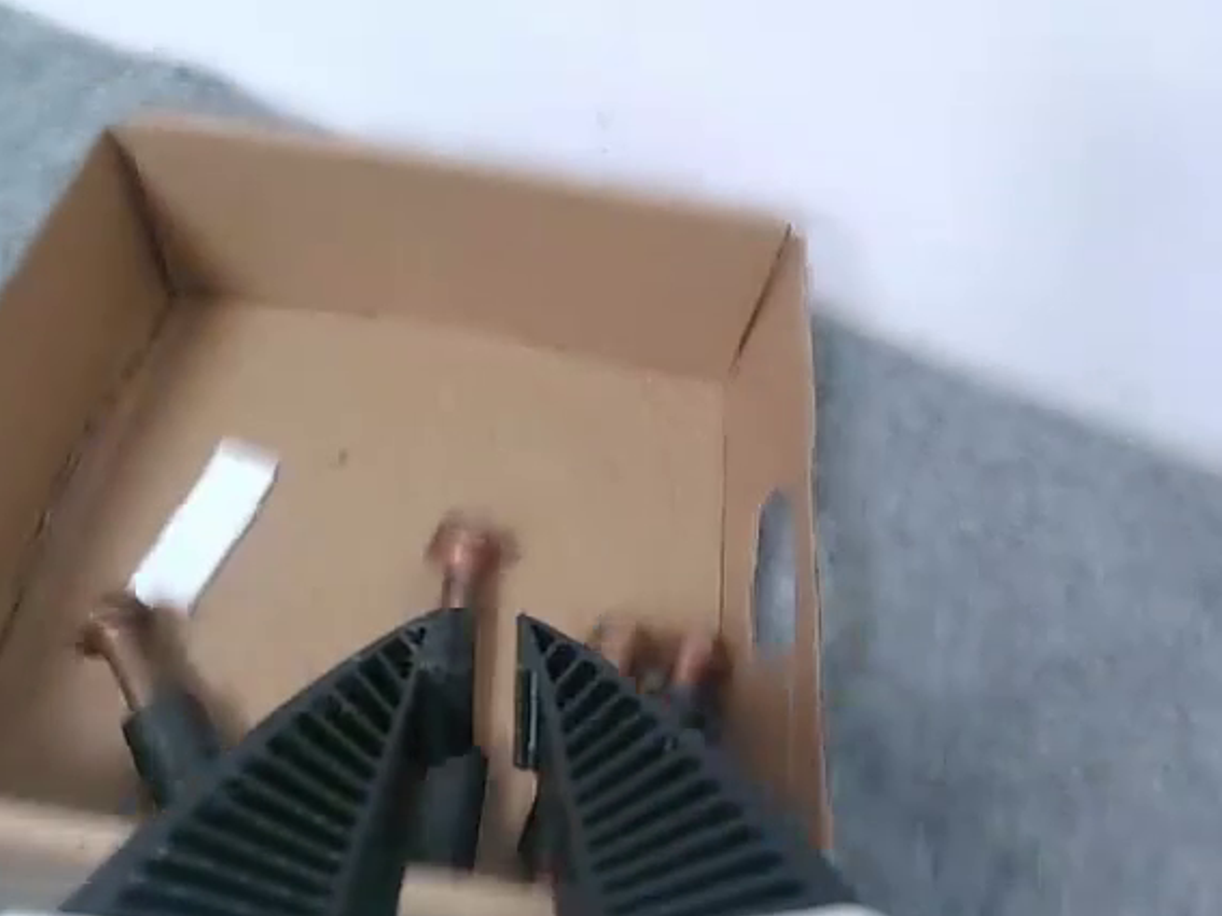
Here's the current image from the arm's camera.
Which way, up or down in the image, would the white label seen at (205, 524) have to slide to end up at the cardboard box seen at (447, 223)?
up

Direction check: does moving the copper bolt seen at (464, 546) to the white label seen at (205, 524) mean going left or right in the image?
left

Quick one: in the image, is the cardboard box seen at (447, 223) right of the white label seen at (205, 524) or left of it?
right

